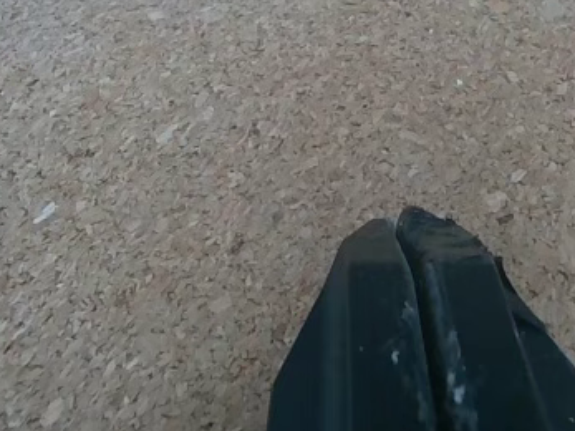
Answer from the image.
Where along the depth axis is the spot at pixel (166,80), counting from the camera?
The depth at the spot at pixel (166,80) is 132 mm.
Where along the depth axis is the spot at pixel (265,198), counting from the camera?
The depth at the spot at pixel (265,198) is 113 mm.
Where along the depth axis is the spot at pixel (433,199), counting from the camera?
The depth at the spot at pixel (433,199) is 109 mm.
